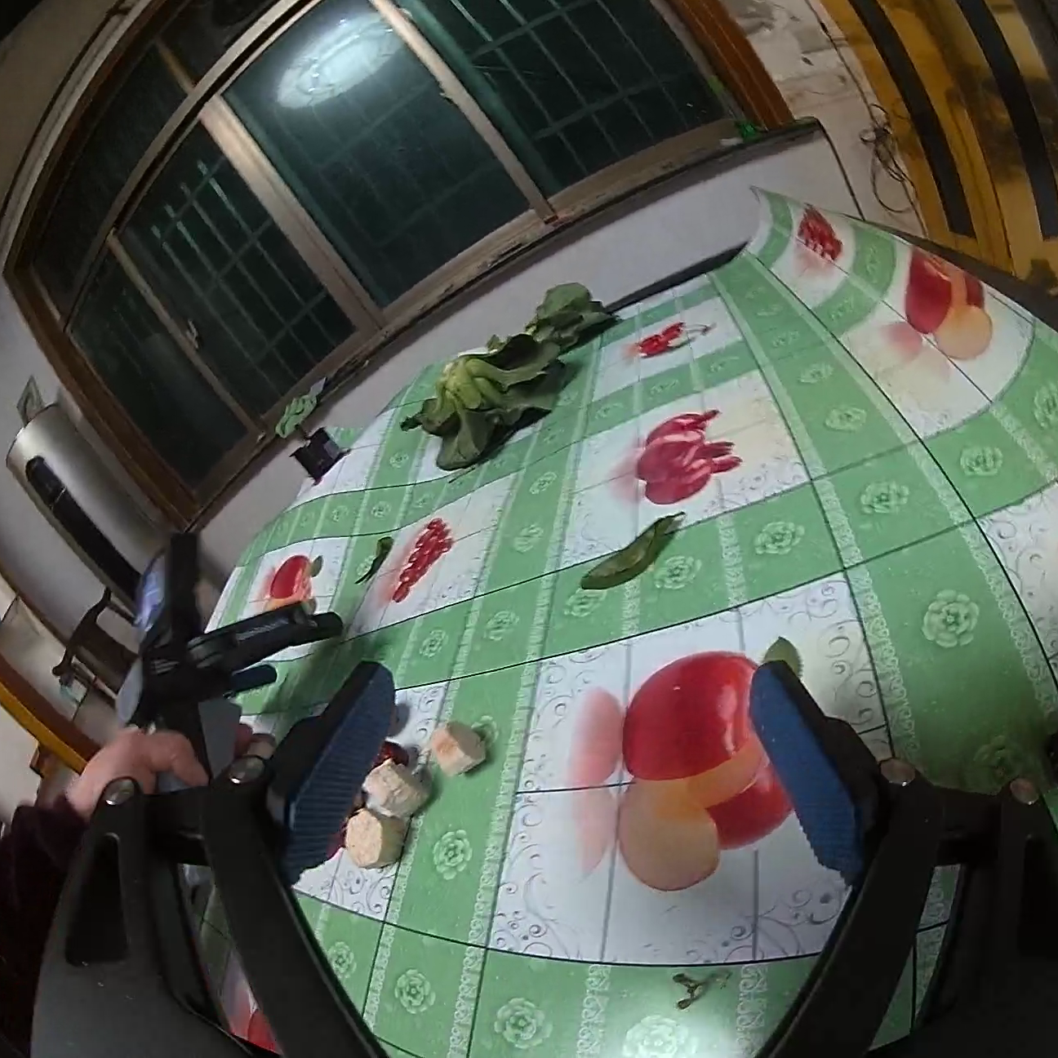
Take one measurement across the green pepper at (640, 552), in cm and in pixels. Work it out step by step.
True span ≈ 5.6 cm
Edge pixels: (588, 589), (680, 524)
Span in pixels = √((680 − 588)² + (589 − 524)²) = 113 px
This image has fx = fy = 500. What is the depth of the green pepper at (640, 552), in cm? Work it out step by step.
Distance from the camera = focal length × true span / span in pixels = 500 × 5.6 / 113 = 24.8 cm
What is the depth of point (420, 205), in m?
1.175
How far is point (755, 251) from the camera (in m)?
0.464
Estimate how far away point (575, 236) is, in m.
1.089
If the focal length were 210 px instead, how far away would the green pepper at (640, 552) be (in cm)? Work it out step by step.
Distance from the camera = focal length × true span / span in pixels = 210 × 5.6 / 113 = 10.4 cm
